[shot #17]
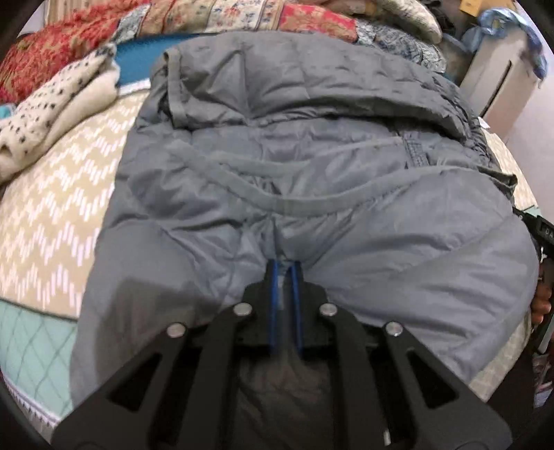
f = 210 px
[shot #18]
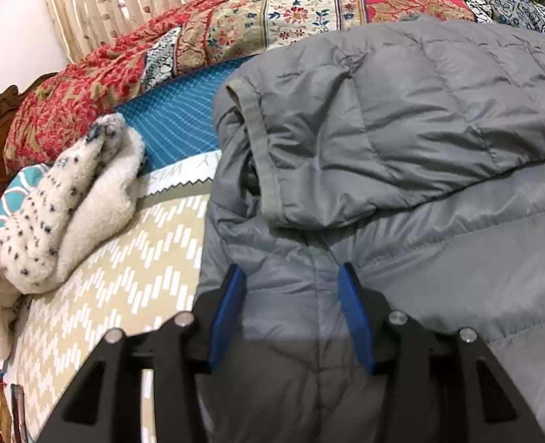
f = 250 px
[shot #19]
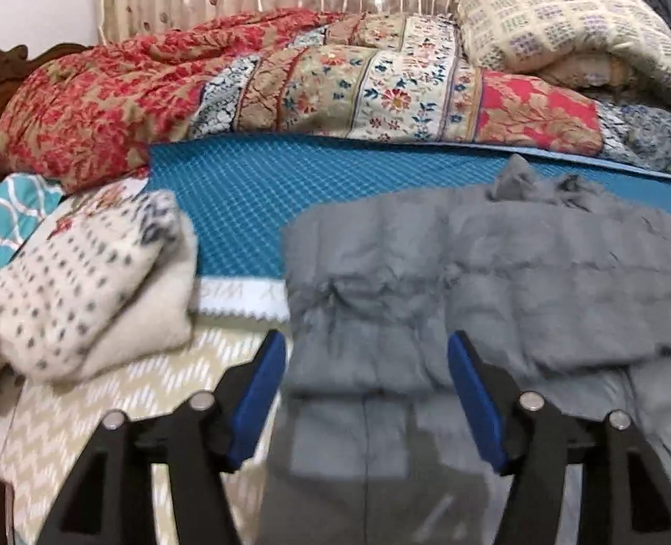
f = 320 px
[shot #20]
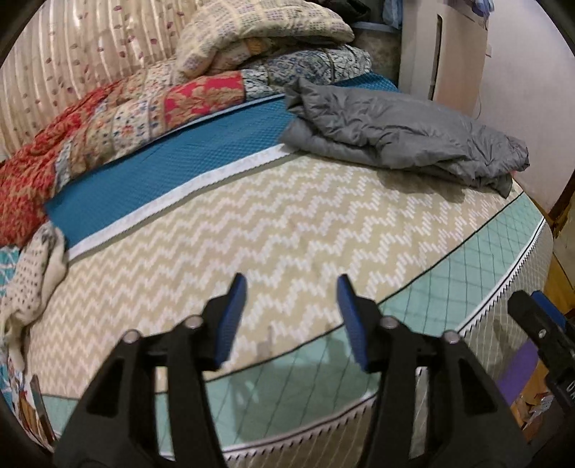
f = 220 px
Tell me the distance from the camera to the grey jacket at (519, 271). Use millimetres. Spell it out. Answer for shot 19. One hundred eighty-nine millimetres.
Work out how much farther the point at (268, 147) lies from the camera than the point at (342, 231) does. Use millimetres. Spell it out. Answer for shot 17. Thirty millimetres.
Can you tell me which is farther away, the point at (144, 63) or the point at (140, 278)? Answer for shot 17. The point at (144, 63).
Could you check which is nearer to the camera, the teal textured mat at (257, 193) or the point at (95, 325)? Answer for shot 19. The point at (95, 325).
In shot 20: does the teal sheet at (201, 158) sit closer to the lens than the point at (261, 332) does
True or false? False.
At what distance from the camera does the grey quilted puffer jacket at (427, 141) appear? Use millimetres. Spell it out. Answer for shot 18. Ninety-seven millimetres.
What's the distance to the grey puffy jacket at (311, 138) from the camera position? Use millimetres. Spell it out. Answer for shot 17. One hundred fifty millimetres.
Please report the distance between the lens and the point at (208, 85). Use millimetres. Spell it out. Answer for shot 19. Four hundred fifty-four millimetres.
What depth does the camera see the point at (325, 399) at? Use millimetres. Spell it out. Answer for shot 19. One hundred eighty-eight millimetres.
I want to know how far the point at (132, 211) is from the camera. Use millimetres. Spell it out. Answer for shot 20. Three hundred fifty-nine millimetres.
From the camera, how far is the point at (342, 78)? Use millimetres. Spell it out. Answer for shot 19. Four hundred twenty-five millimetres.
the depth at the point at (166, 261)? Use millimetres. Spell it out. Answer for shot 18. One hundred fifty-three millimetres.
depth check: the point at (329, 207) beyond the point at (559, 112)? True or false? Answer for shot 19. False.
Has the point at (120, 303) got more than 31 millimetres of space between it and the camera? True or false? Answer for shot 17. True.
